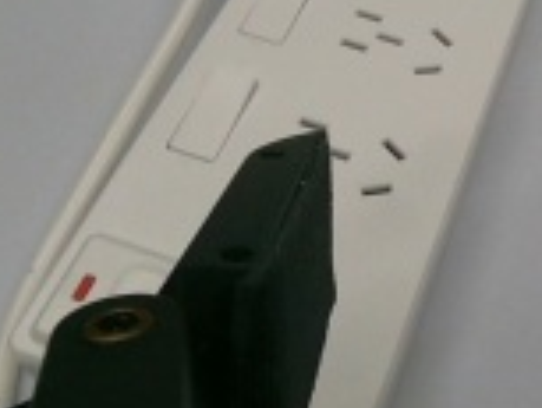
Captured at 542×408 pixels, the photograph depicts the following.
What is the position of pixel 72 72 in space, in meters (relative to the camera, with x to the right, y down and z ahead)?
(-0.061, -0.042, 0.264)

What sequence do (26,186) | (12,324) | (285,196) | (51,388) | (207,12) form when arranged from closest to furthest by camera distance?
(51,388) → (285,196) → (12,324) → (26,186) → (207,12)

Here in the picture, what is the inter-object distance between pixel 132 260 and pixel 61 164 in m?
0.060

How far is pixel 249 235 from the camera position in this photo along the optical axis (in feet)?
0.279

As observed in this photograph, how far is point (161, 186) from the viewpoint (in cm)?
21.0

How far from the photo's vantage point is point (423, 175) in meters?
0.204

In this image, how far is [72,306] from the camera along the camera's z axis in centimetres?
19.4

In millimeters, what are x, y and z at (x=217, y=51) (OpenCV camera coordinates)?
(-14, -44, 231)

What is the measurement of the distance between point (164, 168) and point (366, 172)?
0.053m

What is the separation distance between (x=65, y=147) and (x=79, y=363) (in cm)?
18.4

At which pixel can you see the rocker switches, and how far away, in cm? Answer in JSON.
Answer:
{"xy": [214, 115], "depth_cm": 21.9}

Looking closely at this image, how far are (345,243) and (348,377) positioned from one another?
0.114 ft

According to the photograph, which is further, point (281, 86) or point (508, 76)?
point (508, 76)

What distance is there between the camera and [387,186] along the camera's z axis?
8.02 inches

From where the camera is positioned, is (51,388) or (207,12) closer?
(51,388)

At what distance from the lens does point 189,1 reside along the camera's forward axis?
0.828 ft

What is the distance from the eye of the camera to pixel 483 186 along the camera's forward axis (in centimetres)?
22.6

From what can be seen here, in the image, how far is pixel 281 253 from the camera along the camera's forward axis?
0.273ft

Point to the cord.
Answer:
(157, 72)
